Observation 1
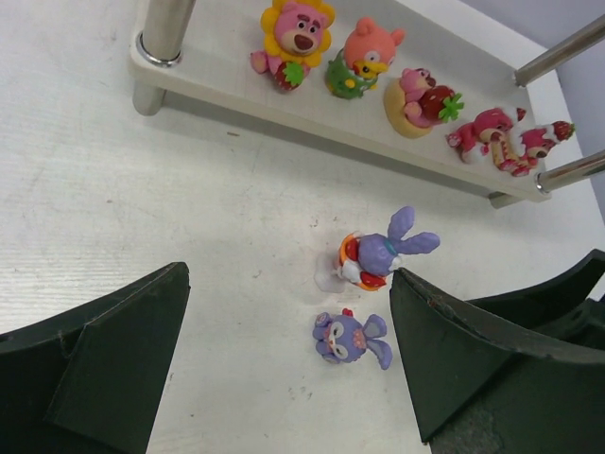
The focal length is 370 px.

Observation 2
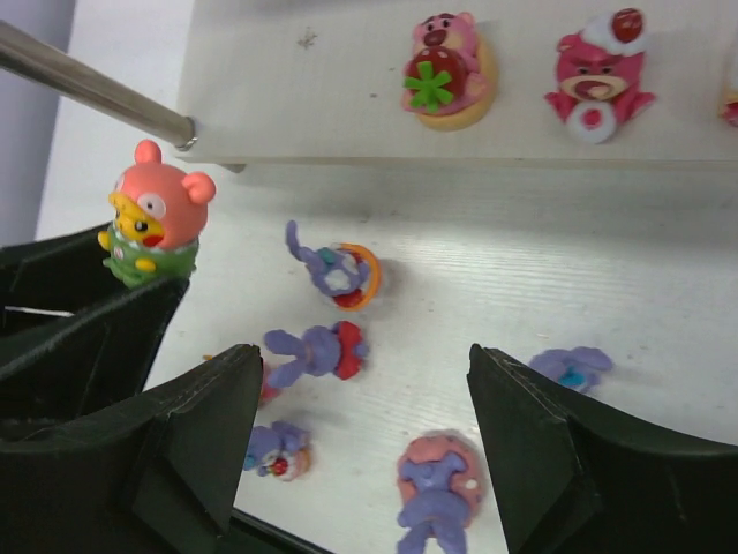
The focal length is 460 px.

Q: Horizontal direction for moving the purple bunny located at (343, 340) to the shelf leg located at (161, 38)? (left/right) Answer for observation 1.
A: left
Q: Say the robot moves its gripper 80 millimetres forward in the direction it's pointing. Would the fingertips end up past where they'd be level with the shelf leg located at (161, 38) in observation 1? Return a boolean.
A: false
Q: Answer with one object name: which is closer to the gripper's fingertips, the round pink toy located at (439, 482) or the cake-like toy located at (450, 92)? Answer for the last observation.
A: cake-like toy
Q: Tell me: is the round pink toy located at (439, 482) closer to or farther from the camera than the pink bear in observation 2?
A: farther
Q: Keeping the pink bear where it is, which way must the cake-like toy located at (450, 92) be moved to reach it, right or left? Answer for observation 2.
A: left
